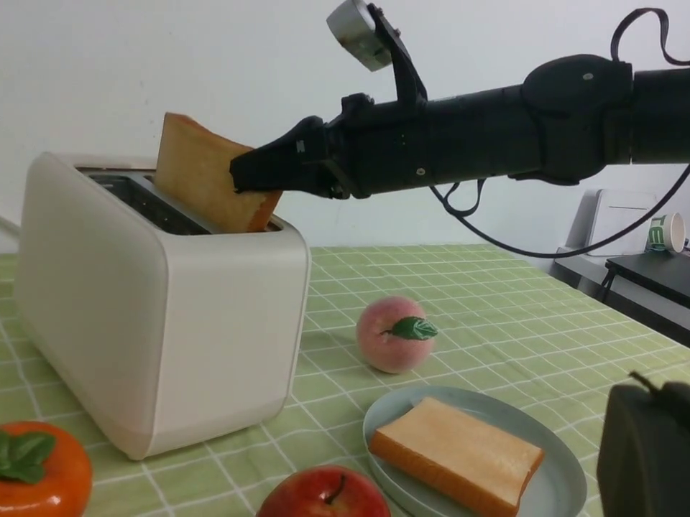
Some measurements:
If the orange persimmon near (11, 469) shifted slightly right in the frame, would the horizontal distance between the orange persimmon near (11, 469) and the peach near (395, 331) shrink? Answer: yes
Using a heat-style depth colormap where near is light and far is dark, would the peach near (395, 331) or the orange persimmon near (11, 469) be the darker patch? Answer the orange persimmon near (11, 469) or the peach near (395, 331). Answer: the peach
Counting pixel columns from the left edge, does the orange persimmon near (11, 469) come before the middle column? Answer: yes
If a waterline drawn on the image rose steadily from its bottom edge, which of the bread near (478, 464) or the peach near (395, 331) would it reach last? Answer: the peach
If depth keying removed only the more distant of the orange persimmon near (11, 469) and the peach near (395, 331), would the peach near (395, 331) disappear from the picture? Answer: yes
